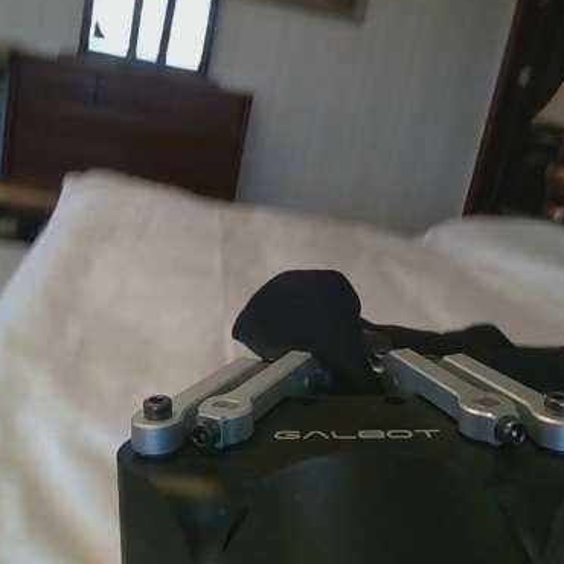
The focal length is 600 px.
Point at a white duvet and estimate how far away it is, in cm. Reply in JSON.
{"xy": [115, 313], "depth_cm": 83.4}
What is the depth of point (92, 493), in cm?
49.2
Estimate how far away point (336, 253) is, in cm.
133.1
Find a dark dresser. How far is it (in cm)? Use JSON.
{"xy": [139, 121], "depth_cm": 294.4}
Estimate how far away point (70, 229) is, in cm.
118.6
